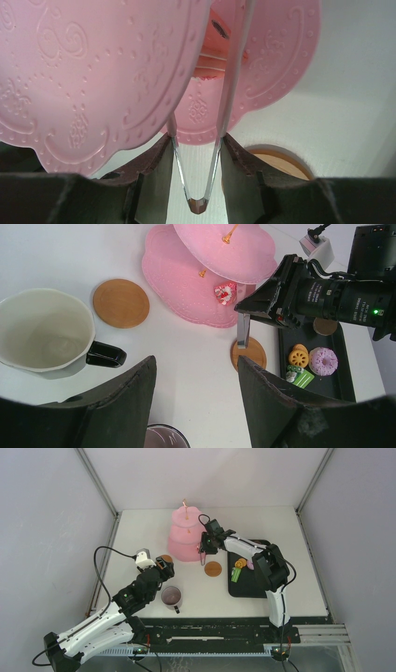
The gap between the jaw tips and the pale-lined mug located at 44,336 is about 225mm.
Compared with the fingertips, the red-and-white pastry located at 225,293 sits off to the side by 59mm to the right.
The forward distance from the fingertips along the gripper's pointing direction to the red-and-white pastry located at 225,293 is 262mm.
